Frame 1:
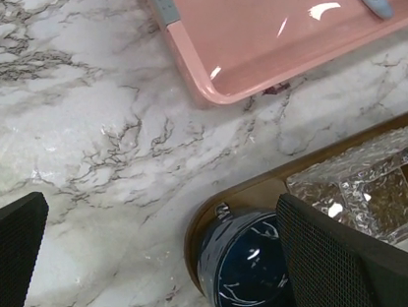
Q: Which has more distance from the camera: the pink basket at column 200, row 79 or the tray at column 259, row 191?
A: The tray.
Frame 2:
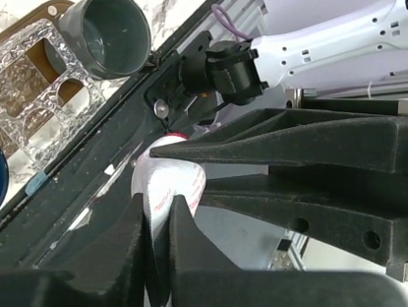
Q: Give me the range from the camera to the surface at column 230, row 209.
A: 200 millimetres.
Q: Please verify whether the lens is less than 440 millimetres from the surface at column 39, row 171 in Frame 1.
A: Yes.
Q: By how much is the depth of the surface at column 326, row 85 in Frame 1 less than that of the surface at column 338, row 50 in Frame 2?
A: 133 millimetres.
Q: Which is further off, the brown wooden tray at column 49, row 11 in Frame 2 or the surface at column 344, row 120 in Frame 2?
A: The brown wooden tray at column 49, row 11 in Frame 2.
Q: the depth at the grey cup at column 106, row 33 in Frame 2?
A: 461 millimetres.
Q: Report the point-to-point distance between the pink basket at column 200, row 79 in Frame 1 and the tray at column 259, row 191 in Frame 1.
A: 113 millimetres.
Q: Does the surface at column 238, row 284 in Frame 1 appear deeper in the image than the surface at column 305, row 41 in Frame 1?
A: No.
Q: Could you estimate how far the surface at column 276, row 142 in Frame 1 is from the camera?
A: 354 millimetres.
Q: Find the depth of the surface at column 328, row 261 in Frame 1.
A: 104 millimetres.
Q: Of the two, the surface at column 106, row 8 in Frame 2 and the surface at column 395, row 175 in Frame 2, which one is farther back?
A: The surface at column 106, row 8 in Frame 2.
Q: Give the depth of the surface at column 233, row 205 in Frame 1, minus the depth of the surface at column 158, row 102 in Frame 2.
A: -281 millimetres.
